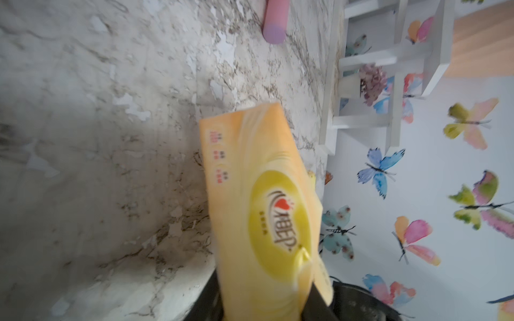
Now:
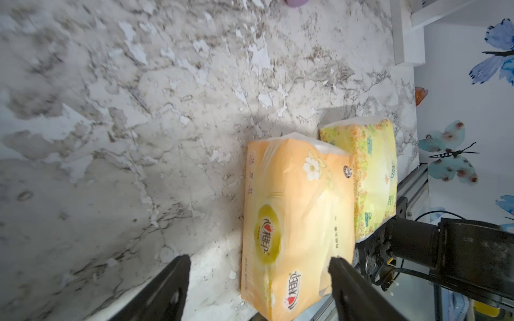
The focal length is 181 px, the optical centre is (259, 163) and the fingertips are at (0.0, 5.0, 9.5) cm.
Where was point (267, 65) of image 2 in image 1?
[230, 62]
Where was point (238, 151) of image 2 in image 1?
[162, 118]
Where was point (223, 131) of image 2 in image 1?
[152, 82]
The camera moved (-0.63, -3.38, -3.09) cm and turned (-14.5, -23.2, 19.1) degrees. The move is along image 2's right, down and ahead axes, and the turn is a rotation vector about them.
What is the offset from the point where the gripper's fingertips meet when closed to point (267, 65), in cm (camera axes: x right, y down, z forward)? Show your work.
In image 1: (230, 62)
Lens distortion: small
Corrected for the turn = (230, 62) rotated by (14.5, 23.2, -19.1) degrees = (259, 0)
Disparity in y = 0 - 65 = -65 px
Pixels from centre = 0 - 163 = -163 px
Depth = (focal length × move down - pixels from centre × move ahead) / disparity = (181 × (-3.38) - (-163) × (-3.09)) / (-65) = (-611.78 - 503.67) / (-65) = -1115.45 / (-65) = 17.2 cm
Right of the camera ≈ 0.8 cm
Down from the camera ≈ -8.7 cm
From the fingertips = (right, down, depth) - fingertips = (0.8, -8.7, 17.2) - (0.0, 5.0, 9.5) = (0.8, -13.7, 7.7) cm
Is that point where the fingertips would close? no
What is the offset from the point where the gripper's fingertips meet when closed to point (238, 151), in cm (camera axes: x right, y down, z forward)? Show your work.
In image 1: (162, 118)
Lens distortion: small
Corrected for the turn = (162, 118) rotated by (14.5, 23.2, -19.1) degrees = (223, 97)
Disparity in y = 97 - 151 = -54 px
Pixels from centre = 97 - 163 = -66 px
Depth = (focal length × move down - pixels from centre × move ahead) / disparity = (181 × (-3.38) - (-66) × (-3.09)) / (-54) = (-611.78 - 203.94) / (-54) = -815.72 / (-54) = 15.1 cm
Right of the camera = (x - centre x) × depth / focal length = (238 - 259) × 15.1 / 181 = -1.8 cm
Down from the camera = (y - centre y) × depth / focal length = (151 - 163) × 15.1 / 181 = -1.0 cm
From the fingertips = (right, down, depth) - fingertips = (-1.8, -1.0, 15.1) - (0.0, 5.0, 9.5) = (-1.8, -6.0, 5.6) cm
Is that point where the fingertips would close? no
